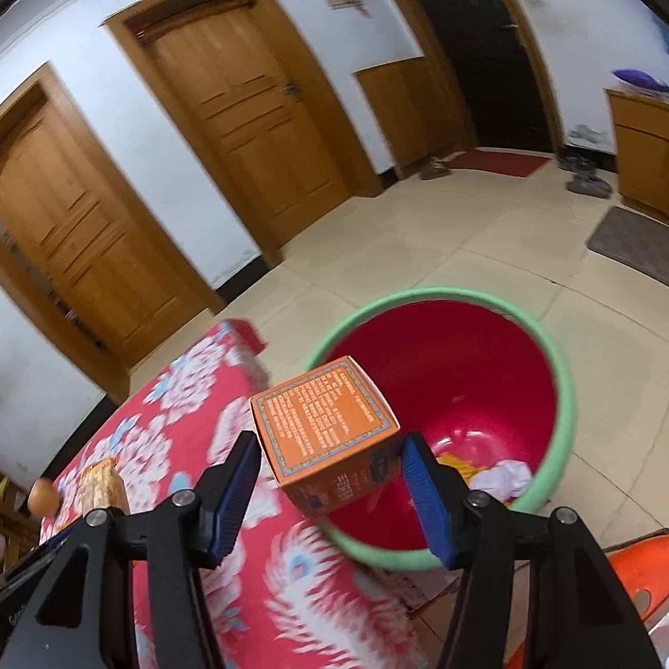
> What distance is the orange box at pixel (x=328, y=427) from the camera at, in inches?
~4.4 in.
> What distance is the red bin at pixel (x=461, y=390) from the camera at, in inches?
~14.6 in.
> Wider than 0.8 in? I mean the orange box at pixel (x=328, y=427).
Yes.
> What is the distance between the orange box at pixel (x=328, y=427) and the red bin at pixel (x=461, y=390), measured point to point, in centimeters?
~30.8 cm.
